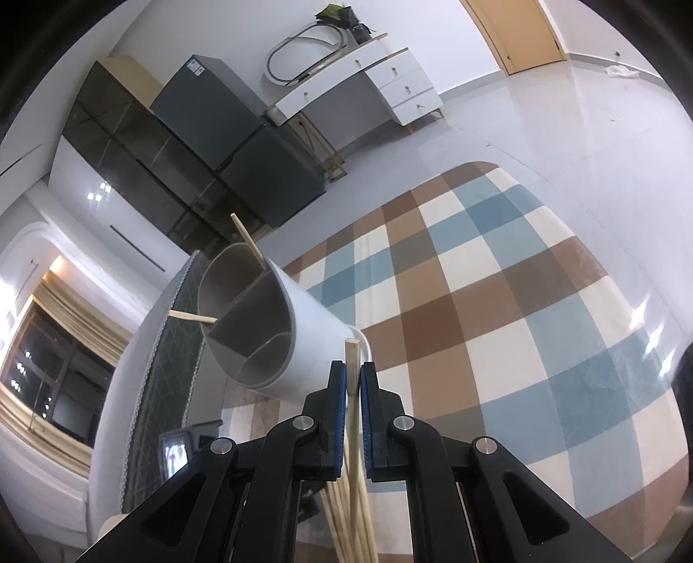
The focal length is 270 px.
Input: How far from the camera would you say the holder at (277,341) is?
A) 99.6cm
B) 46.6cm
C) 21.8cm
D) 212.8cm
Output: C)
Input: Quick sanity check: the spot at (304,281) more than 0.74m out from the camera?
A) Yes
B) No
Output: B)
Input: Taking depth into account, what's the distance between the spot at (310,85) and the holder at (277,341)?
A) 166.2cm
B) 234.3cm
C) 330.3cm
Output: A)
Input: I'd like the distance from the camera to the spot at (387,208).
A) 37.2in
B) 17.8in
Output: B)
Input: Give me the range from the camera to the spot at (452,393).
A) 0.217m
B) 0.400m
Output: A)
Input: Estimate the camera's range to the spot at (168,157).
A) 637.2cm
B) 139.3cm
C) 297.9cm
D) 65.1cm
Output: B)
